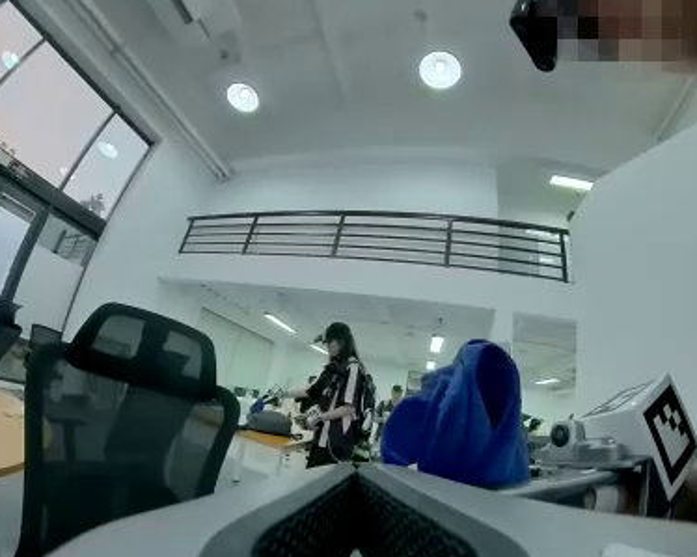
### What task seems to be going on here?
Possibly handling a blue cloth

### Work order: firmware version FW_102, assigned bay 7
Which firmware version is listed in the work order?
FW_102

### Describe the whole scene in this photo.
This is a bright, white indoor space with a high ceiling, round ceiling lights and an upper level with a dark railing. A mesh-backed chair is on the left, a bunched blue cloth is near the middle, and a white object with a black and white square marker is on the right. Someone in a dark cap stands in the background near a table.

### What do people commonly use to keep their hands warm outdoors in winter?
Gloves or mittens

### From the camera's viewpoint, is the cloth at (461, 416) closer in than the chair at (116, 420)? (yes/no)
Yes

### The point at (101, 261) is it farther from camera than the point at (271, 151)? (yes/no)
No

### Please identify which of the point at (284, 140) and the point at (368, 300) is nearest the camera. Tell me briefly.
the point at (368, 300)

